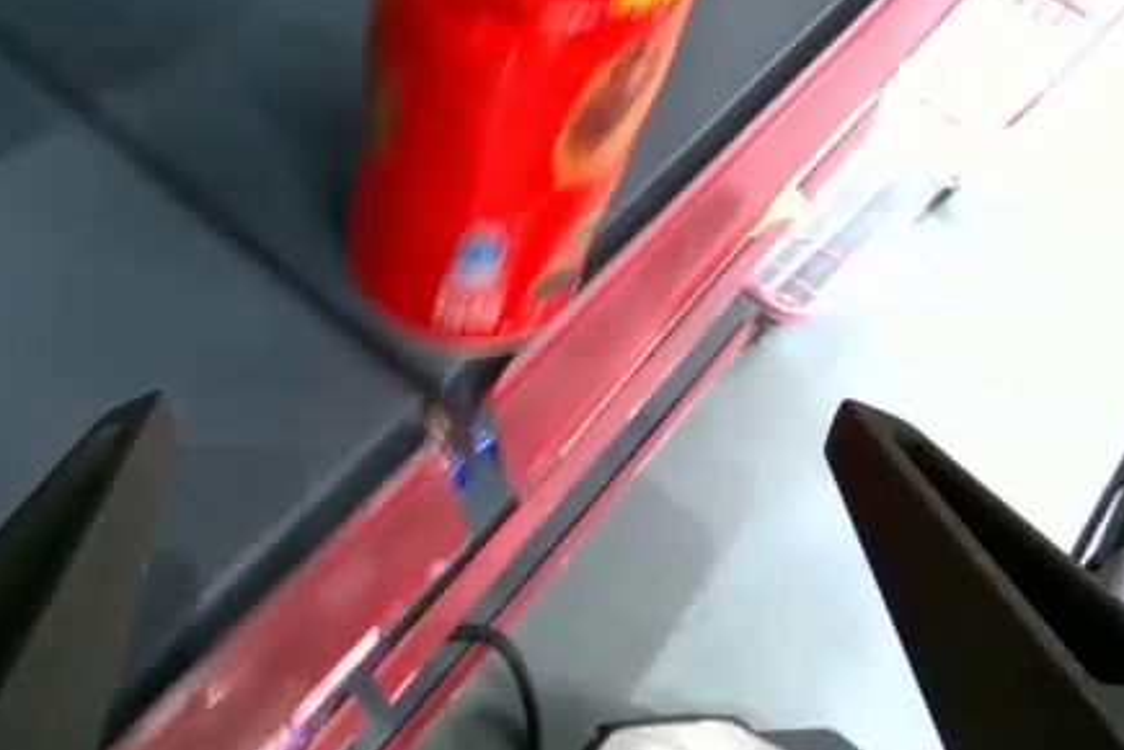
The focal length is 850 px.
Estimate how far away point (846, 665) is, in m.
1.19
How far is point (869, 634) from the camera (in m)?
1.21
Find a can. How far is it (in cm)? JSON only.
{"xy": [515, 73], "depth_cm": 14.9}
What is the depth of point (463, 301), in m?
0.21
